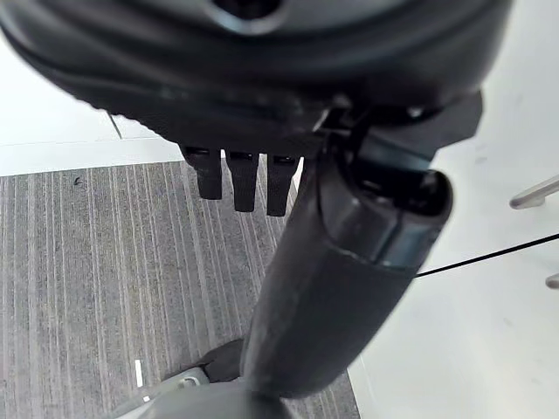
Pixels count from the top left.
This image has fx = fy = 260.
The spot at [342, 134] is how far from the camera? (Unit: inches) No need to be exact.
Looks like 2 inches.
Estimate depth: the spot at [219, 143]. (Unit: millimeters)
Approximately 72 millimeters.
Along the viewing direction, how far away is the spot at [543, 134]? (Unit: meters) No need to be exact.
Its depth is about 0.18 meters.
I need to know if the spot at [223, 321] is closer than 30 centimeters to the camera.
No.
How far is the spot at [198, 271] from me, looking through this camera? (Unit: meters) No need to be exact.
0.61 meters, roughly.
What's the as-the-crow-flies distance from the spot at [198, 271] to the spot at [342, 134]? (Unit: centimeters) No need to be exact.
I'd say 61 centimeters.
